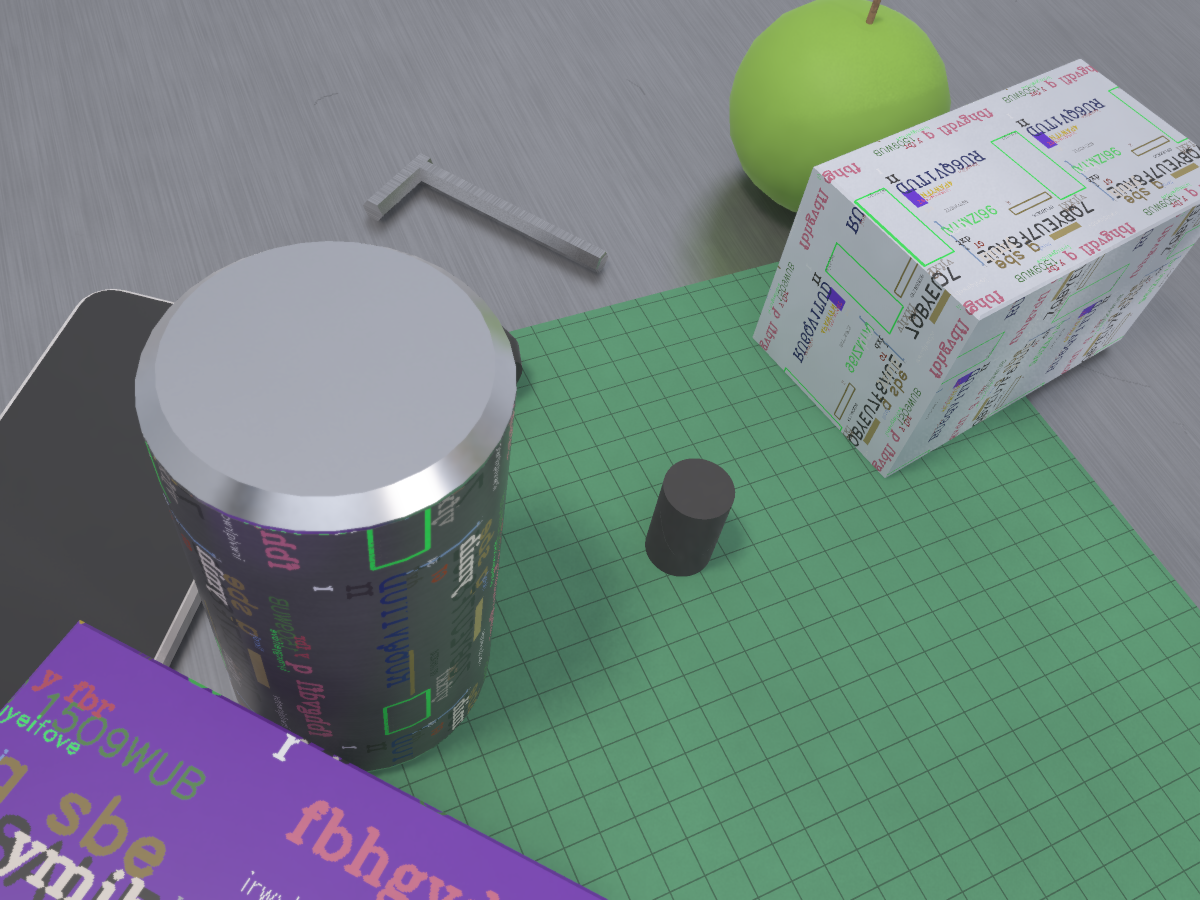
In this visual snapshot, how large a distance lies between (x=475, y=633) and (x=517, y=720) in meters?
0.051

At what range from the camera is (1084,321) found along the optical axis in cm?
34.9

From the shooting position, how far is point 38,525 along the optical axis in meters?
0.295

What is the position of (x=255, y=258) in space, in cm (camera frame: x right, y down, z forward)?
(-6.4, -3.6, 20.4)

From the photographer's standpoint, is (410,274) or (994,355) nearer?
(410,274)

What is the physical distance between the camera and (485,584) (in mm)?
232

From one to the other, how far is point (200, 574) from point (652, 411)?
17.3 cm

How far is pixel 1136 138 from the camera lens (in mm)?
341

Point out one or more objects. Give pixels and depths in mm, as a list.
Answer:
- box (977, 258): 300 mm

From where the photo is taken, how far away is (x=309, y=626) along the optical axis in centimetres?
20.5

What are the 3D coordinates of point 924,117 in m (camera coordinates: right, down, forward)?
(0.109, -0.112, 0.371)

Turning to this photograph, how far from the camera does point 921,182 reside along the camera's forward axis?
1.036ft

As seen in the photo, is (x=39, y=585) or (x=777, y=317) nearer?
(x=39, y=585)

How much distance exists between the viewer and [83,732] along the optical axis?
19.5 centimetres

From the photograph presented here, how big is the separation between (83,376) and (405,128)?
159 mm

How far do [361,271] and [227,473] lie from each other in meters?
0.049

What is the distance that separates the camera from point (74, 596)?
28.5 centimetres

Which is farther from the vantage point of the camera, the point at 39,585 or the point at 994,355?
the point at 994,355
